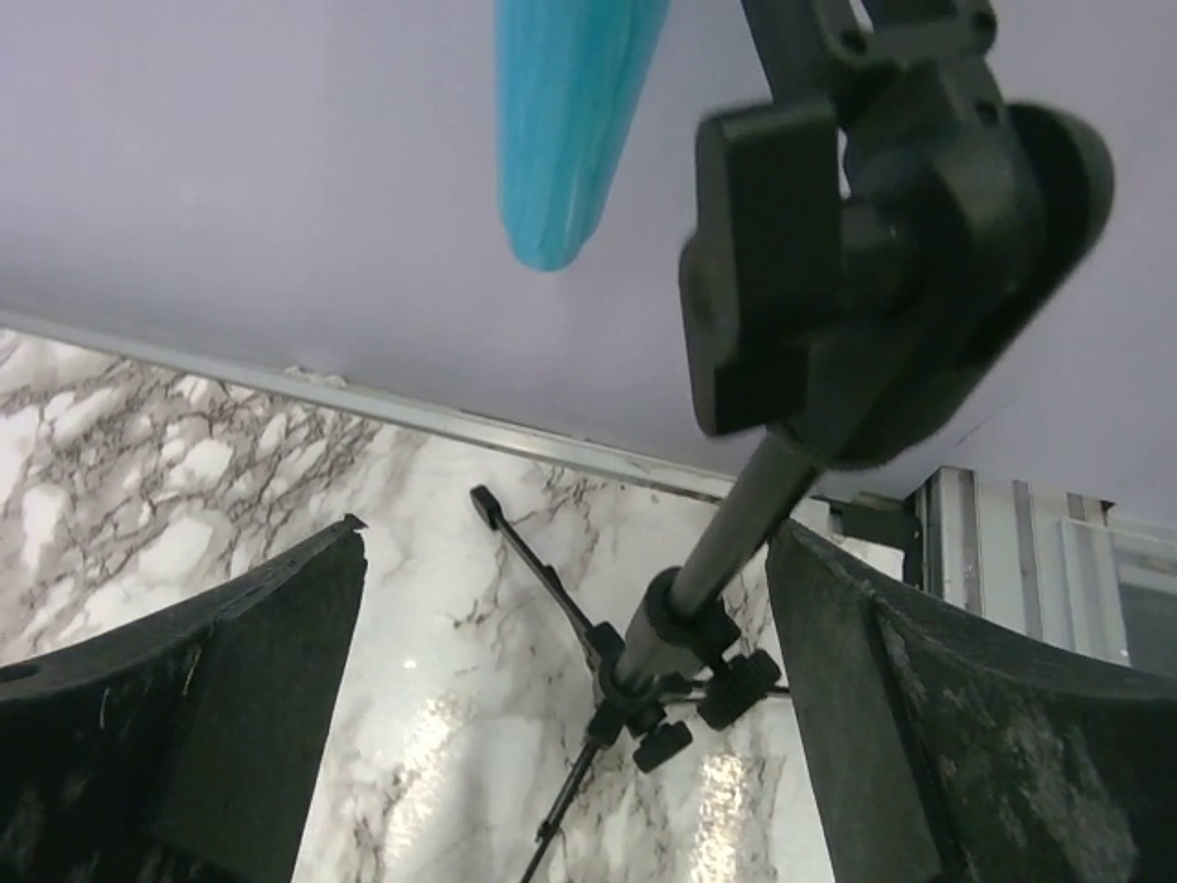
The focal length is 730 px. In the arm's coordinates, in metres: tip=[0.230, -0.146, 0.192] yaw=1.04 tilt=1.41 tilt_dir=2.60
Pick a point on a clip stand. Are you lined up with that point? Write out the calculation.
Clip stand: at (742, 681)
Going straight down, the gripper lands at: (552, 711)
Offset right in the image ~ 0.043 m
Offset up in the image ~ -0.021 m (measured parallel to the ground, though from here the point appears above the landing spot)
Image right, in the arm's axes = (cos(yaw), sin(yaw)) = (cos(1.04), sin(1.04)) = (0.506, 0.862)
Image up, in the arm's axes = (-sin(yaw), cos(yaw)) = (-0.862, 0.506)
Move = offset right * image right + offset up * image up = 0.043 * (0.506, 0.862) + (-0.021) * (-0.862, 0.506) = (0.040, 0.026) m
Target = tip + move = (0.230, -0.146) + (0.040, 0.026) = (0.270, -0.120) m
Length of the move = sqrt(0.040**2 + 0.026**2) = 0.048 m
Lined up (within 0.02 m)? 0.048 >= 0.02, so no
